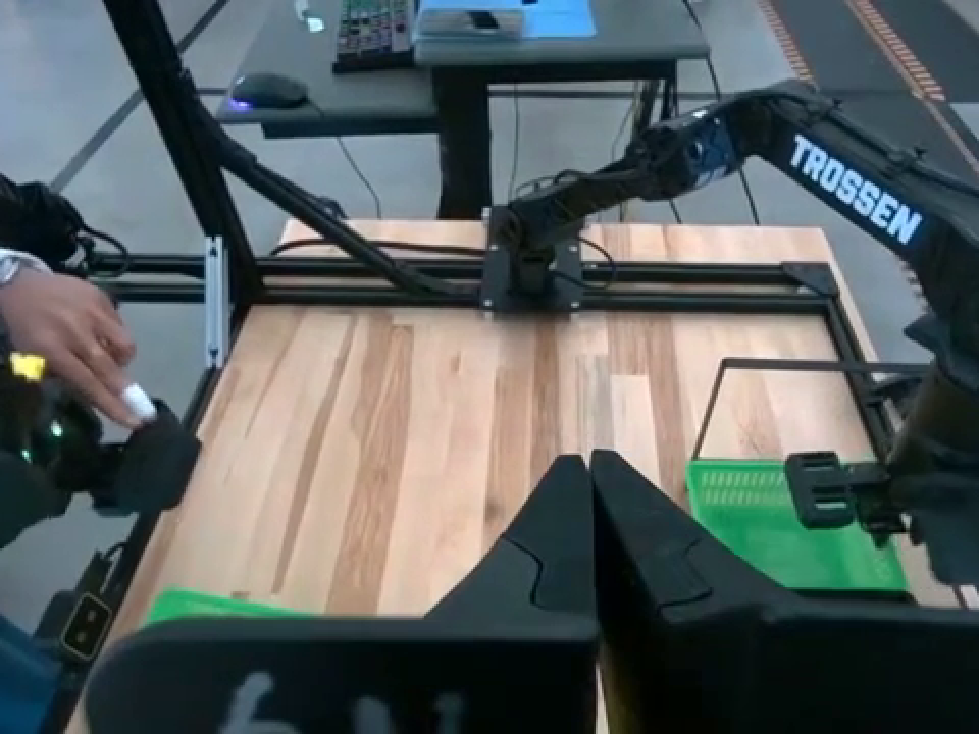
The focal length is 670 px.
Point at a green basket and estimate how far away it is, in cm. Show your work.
Pixel: (739, 498)
Opposite edges: (696, 461), (867, 590)
Span in pixels = sqrt((867 - 696)^2 + (590 - 461)^2) = 214 px
True span: about 17.1 cm
Distance from the camera = focal length * true span / span in pixels = 670 * 17.1 / 214 = 53.5 cm
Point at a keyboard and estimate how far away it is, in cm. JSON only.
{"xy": [372, 54], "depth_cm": 113.8}
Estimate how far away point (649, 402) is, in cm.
74.1
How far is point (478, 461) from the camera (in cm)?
69.5
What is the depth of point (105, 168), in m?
2.672
